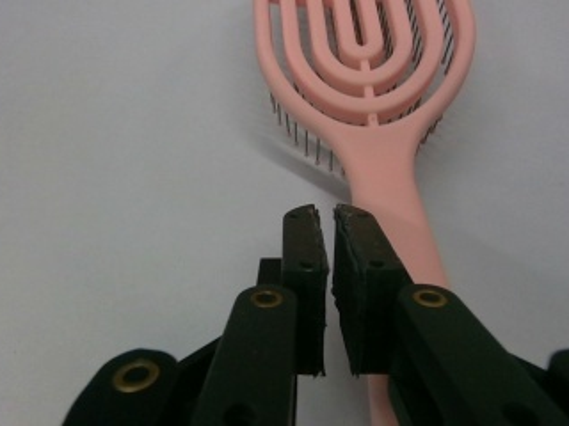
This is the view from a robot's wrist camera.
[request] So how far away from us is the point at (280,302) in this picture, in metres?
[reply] 0.069 m
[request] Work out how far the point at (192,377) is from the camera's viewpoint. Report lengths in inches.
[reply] 2.4 in
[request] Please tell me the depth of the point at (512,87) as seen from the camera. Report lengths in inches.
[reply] 5.9 in
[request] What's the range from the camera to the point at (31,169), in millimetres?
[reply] 163 mm
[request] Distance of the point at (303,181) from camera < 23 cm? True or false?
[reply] true
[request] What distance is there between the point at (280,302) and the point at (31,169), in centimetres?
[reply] 14.6 cm
